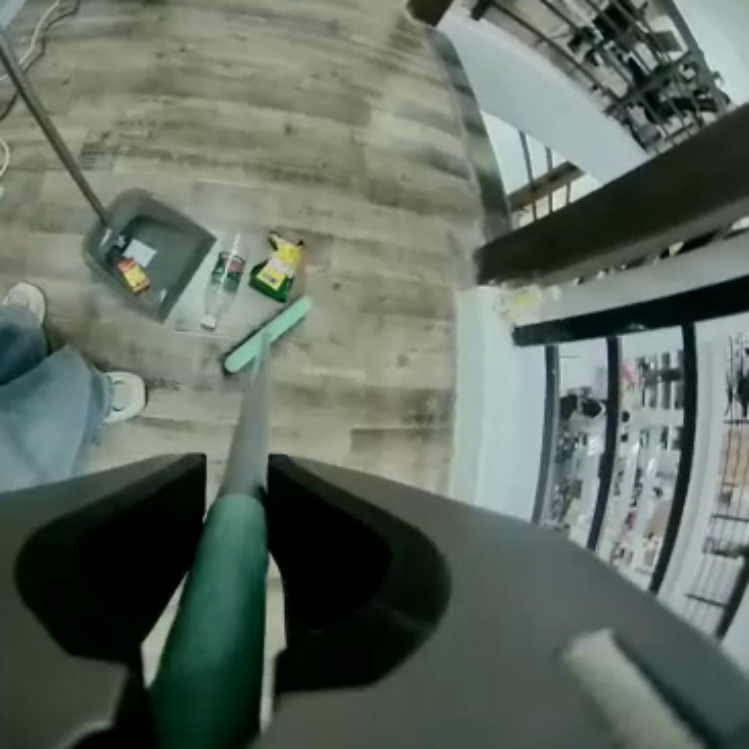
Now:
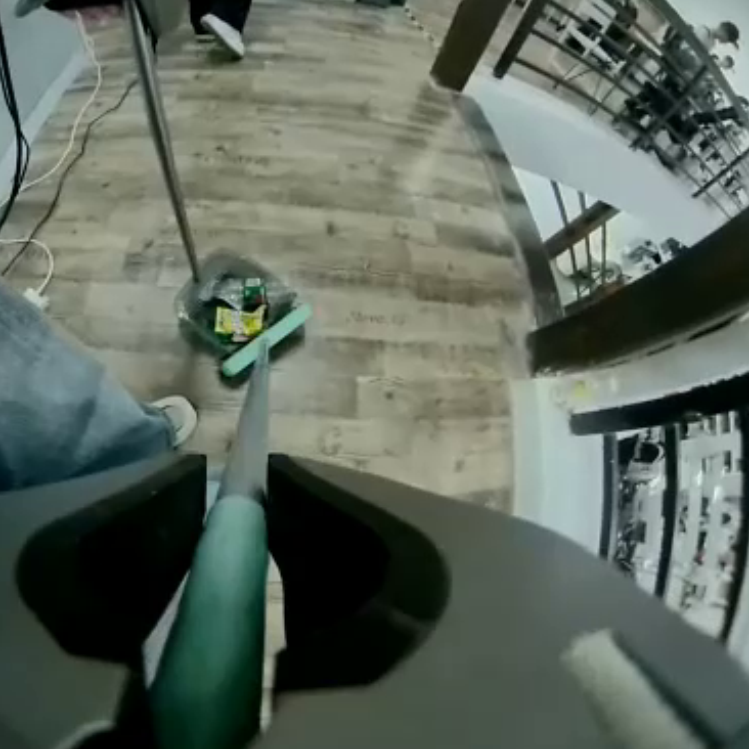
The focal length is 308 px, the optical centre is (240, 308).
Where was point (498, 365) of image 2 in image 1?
[444, 273]
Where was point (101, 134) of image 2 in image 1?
[62, 35]
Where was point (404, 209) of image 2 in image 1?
[363, 120]
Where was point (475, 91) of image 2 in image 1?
[449, 28]
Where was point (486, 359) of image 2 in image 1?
[432, 264]
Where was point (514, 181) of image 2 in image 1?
[477, 114]
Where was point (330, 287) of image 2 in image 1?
[284, 181]
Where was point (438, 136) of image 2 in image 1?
[406, 61]
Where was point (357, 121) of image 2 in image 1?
[325, 37]
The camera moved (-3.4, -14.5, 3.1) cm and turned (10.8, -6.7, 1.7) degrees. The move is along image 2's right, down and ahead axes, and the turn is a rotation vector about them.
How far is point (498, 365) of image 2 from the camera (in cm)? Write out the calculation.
Match in image 1: (444, 273)
Lens distortion: too large to triangulate
Estimated depth: about 74.5 cm
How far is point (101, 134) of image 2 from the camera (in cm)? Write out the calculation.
Match in image 1: (62, 35)
Lens distortion: too large to triangulate
Estimated depth: about 107.4 cm
